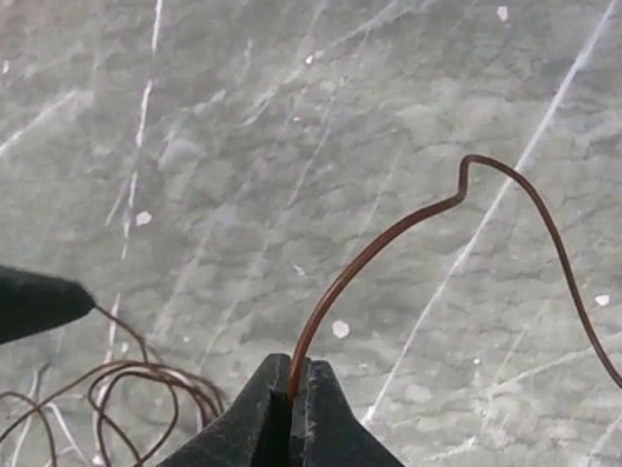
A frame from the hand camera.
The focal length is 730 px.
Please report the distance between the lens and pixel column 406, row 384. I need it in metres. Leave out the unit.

0.267

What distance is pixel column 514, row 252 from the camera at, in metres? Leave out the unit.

0.253

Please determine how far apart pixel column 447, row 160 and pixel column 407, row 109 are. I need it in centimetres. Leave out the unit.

2.6

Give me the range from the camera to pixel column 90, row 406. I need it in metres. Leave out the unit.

0.342

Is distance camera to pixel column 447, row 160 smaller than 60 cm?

yes

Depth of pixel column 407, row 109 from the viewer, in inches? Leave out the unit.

10.9

